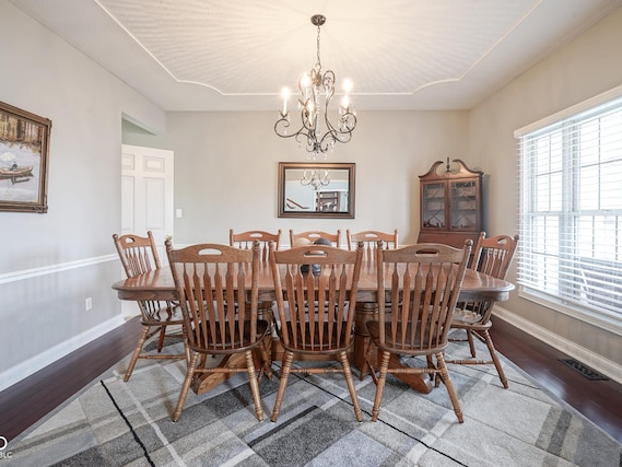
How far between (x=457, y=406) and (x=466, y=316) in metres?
0.71

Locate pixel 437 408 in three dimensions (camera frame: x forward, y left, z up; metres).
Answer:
(1.73, -0.74, -1.03)

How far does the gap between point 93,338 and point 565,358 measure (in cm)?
414

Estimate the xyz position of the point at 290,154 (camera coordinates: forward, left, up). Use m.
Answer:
(4.20, 0.30, 1.12)

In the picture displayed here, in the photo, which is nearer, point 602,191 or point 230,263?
point 230,263

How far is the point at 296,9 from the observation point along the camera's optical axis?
7.08 feet

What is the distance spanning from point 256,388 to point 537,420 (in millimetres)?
1559

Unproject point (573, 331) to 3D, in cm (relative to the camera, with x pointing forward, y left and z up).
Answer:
(246, -219, -82)

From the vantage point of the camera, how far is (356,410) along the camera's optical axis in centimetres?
159

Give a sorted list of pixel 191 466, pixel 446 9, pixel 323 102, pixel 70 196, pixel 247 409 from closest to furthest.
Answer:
pixel 191 466 → pixel 247 409 → pixel 446 9 → pixel 70 196 → pixel 323 102

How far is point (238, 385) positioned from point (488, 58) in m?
3.54

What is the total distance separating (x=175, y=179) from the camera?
422 cm

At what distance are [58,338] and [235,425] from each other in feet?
6.25

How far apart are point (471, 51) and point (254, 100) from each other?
2.46m

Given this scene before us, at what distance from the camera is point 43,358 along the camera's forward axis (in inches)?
89.5

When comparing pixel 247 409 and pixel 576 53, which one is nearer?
pixel 247 409

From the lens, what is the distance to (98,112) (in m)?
2.96

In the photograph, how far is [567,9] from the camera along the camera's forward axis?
214 cm

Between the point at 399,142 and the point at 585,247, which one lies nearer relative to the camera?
the point at 585,247

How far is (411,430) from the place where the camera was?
1.54 m

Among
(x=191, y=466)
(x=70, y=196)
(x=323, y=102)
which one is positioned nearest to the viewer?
(x=191, y=466)

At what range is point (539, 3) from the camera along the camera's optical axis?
6.83 feet

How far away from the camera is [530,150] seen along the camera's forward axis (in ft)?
9.88
